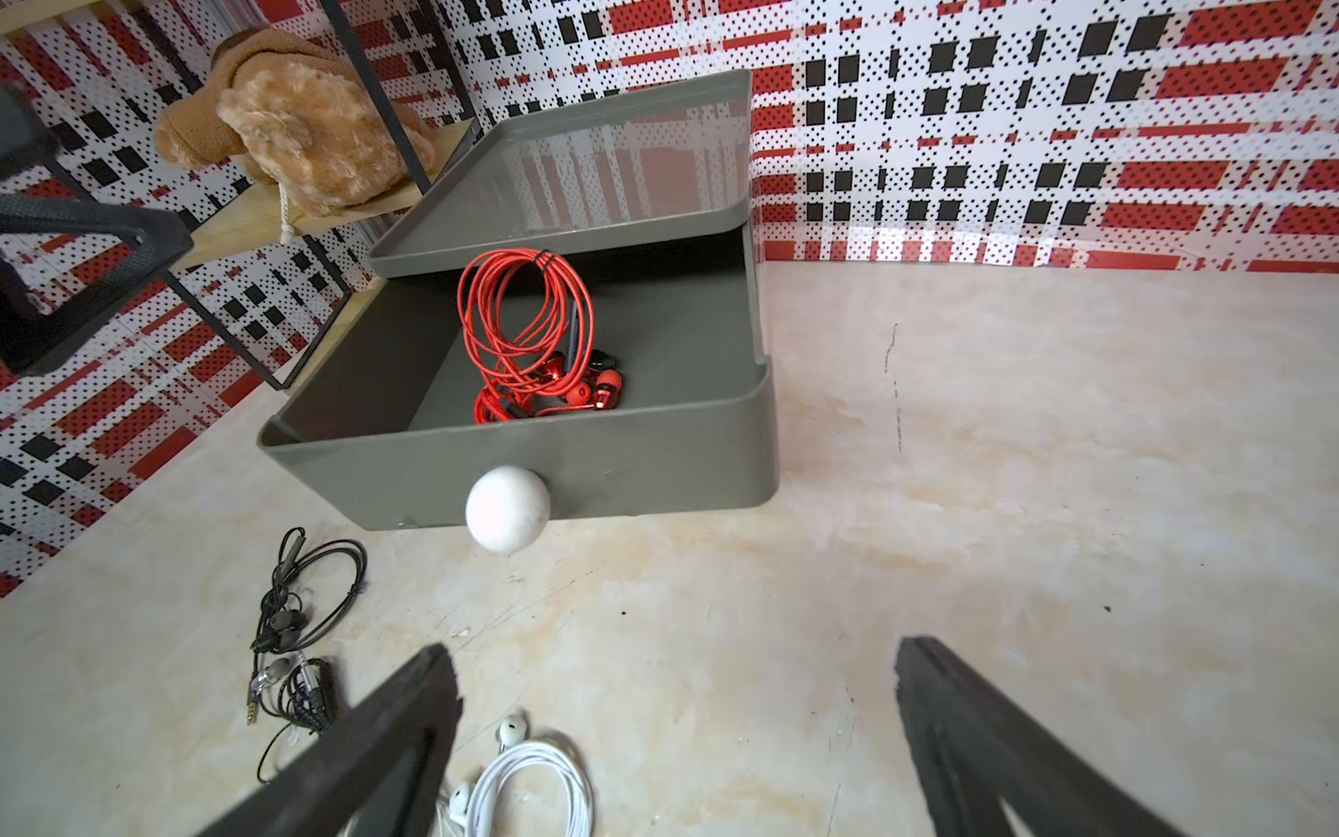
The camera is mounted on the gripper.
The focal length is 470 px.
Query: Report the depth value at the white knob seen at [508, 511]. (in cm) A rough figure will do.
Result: Somewhere near 16 centimeters.
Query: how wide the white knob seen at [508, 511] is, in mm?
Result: About 28 millimeters across.
